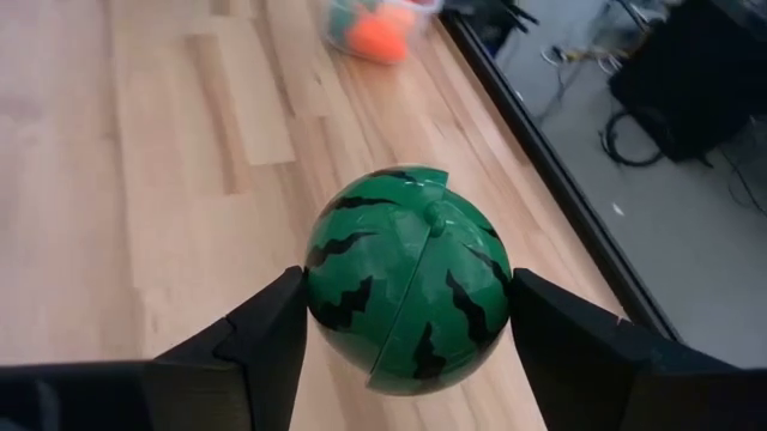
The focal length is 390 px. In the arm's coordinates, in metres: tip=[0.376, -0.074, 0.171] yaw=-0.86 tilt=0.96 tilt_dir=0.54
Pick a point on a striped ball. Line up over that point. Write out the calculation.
Striped ball: at (408, 278)
Going straight down, the gripper lands at: (418, 285)
Error right in the image ≈ -0.009 m
Error up in the image ≈ -0.006 m
Image right, in the arm's axes = (cos(yaw), sin(yaw)) = (cos(-0.86), sin(-0.86)) = (0.652, -0.758)
Image up, in the arm's axes = (-sin(yaw), cos(yaw)) = (0.758, 0.652)
Move = error right × image right + error up × image up = -0.009 × (0.652, -0.758) + (-0.006) × (0.758, 0.652) = (-0.010, 0.003) m
Target = tip + move = (0.376, -0.074) + (-0.010, 0.003) = (0.366, -0.071) m
Length of the move = √((-0.010)² + 0.003²) = 0.010 m
Lined up already (within 0.02 m)? 0.010 < 0.02, so yes
